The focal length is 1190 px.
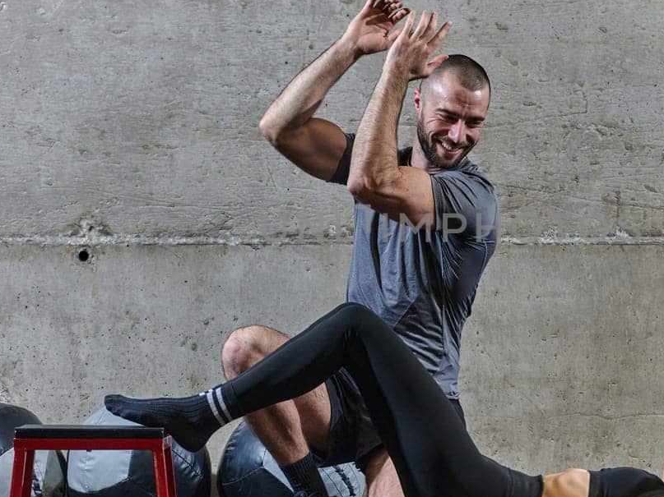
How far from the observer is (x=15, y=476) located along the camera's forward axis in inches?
126

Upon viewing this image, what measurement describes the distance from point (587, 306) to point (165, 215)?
1.48m

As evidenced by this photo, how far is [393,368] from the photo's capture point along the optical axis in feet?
9.74

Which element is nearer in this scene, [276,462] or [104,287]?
[276,462]

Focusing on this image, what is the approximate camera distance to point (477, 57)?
160 inches

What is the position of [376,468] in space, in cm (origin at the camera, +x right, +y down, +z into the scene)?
(13, 64, 349)

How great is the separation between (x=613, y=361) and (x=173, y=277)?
1530mm

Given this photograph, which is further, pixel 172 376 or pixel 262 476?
pixel 172 376

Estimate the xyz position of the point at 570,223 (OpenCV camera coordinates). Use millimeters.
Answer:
(815, -87, 4017)

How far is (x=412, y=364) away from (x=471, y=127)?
943mm

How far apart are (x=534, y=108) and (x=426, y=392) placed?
143 cm

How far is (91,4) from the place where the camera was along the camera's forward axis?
166 inches

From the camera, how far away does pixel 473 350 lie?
4027mm

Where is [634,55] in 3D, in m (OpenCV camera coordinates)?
(1.04, -0.67, 4.02)

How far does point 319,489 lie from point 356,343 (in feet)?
2.07

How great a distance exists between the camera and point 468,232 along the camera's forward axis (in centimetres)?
352

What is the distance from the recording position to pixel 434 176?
3.48 meters

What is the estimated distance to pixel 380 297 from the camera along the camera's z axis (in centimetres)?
353

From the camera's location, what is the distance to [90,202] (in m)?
4.20

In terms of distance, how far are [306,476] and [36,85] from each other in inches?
68.7
